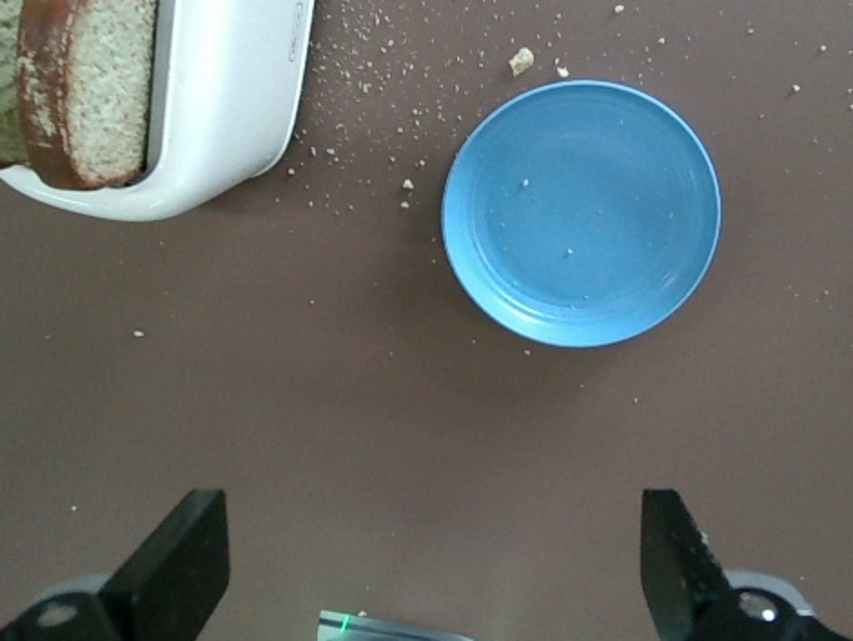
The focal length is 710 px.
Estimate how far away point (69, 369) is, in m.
0.59
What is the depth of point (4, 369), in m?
0.59
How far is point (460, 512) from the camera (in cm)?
61.4
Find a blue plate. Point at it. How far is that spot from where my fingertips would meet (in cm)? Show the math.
Where the fingertips would meet: pixel (437, 504), depth ≈ 16.4 cm
Blue plate: pixel (581, 202), depth ≈ 51.6 cm
Ahead = object depth - fingertip depth = 51.6 - 16.4 = 35.2 cm
Right of the fingertips ≈ 8.4 cm
Down from the fingertips ≈ -8.9 cm
Straight-line distance = √(ahead² + right² + down²) = √(35.2² + 8.4² + (-8.9)²) = 37.3 cm
